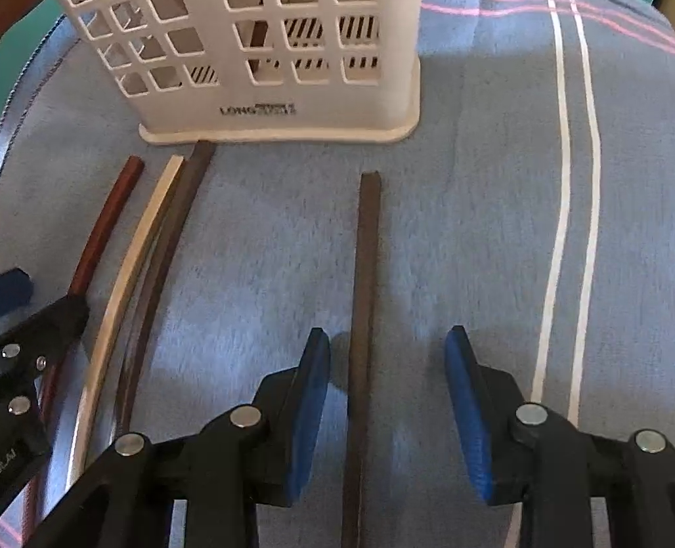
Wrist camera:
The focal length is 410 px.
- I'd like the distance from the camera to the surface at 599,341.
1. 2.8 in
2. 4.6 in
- 2
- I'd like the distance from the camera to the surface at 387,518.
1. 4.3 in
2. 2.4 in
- 1
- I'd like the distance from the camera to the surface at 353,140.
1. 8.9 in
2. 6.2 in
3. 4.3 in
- 2
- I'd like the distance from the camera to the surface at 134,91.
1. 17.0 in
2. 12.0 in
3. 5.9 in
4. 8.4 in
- 3
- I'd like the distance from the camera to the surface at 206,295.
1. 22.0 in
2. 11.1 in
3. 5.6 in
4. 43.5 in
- 3
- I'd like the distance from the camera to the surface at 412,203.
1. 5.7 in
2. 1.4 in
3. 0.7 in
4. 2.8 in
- 1
